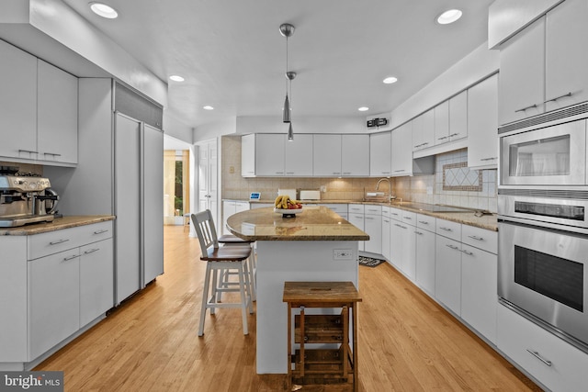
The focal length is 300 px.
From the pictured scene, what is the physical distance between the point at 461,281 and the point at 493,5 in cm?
211

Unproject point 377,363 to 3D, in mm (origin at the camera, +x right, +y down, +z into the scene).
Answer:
(566, 1138, 2047)

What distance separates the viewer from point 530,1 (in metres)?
1.80

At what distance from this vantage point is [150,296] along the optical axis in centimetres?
324

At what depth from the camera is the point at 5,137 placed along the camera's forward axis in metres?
2.12

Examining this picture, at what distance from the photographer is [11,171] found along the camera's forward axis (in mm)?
2117

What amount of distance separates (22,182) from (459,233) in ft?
11.1

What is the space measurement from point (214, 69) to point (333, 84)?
1.46m

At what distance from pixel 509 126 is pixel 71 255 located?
3257 millimetres

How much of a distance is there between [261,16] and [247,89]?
70.1 inches

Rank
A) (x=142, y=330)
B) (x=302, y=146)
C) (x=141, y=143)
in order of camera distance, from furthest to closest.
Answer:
(x=302, y=146), (x=141, y=143), (x=142, y=330)

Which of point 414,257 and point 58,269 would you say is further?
point 414,257

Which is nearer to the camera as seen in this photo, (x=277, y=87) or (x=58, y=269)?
(x=58, y=269)

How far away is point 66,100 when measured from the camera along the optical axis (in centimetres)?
267

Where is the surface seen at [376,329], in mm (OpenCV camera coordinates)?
(693, 1123, 2537)

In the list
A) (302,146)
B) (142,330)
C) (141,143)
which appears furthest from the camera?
(302,146)

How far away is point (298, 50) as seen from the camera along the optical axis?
9.53ft

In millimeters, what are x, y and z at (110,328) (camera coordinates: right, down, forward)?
(-1548, 1117, 2541)

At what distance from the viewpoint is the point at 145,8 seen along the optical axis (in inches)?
87.1

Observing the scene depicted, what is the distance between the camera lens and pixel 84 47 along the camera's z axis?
7.72ft

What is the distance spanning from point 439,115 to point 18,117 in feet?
13.0

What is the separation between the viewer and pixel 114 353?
215 cm

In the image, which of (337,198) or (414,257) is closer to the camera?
(414,257)
